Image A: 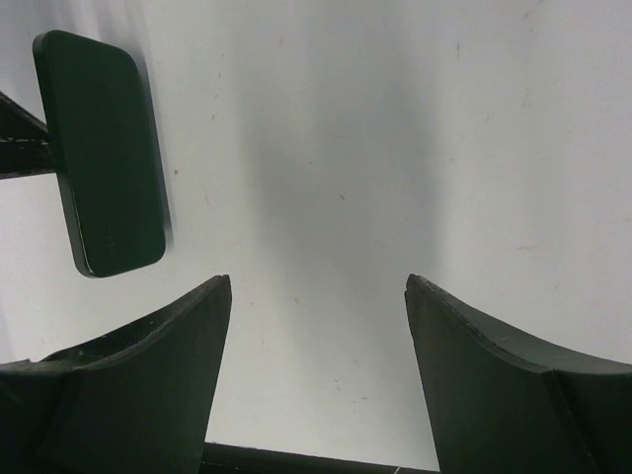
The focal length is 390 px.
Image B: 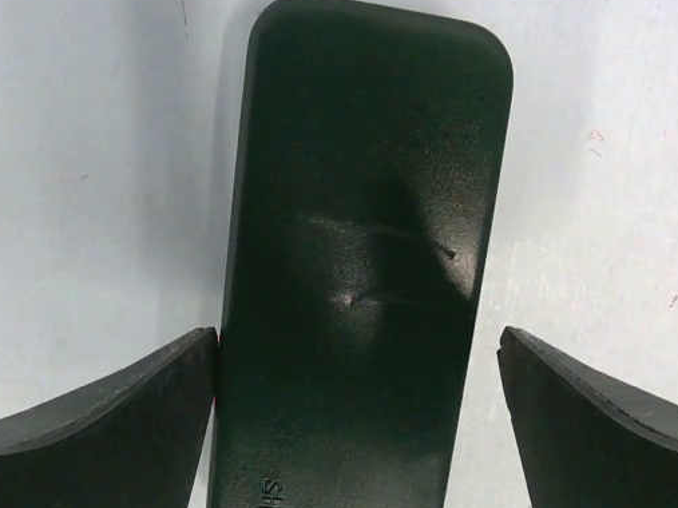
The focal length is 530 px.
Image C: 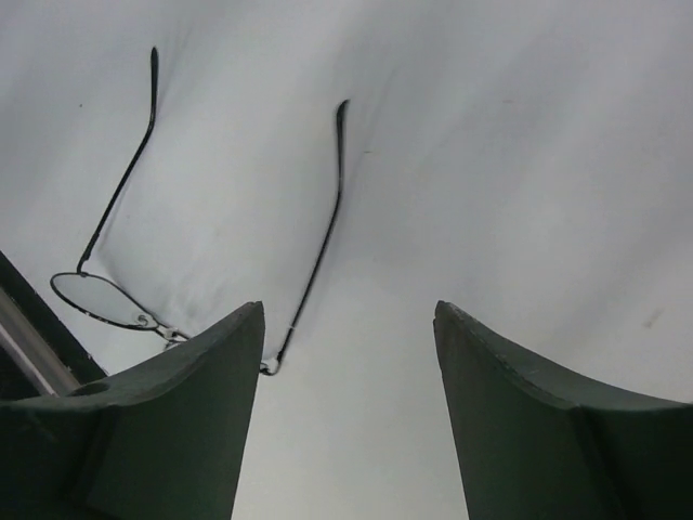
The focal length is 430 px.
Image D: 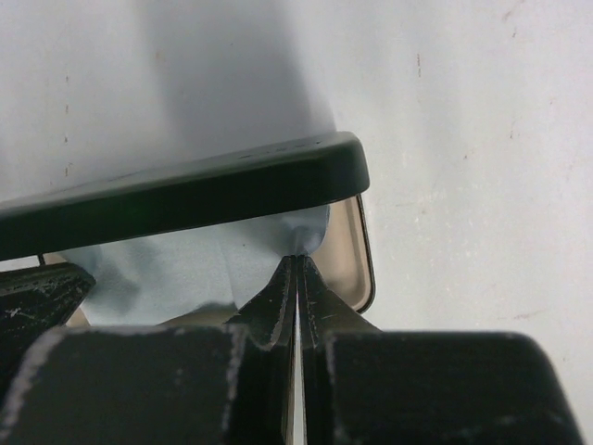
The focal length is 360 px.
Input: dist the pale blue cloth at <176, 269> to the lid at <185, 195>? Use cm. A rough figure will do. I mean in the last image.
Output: 9 cm
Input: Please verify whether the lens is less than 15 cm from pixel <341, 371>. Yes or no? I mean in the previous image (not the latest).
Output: No
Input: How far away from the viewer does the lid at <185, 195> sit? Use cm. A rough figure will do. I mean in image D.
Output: 10 cm
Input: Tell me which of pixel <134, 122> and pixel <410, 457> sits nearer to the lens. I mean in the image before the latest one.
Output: Pixel <410, 457>
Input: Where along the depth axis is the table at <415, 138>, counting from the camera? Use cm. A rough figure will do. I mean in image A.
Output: 25 cm
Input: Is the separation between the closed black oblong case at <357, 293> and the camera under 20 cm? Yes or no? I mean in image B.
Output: Yes
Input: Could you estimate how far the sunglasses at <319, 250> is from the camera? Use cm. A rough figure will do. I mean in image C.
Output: 23 cm
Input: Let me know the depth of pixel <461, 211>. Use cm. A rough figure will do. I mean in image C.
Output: 21 cm
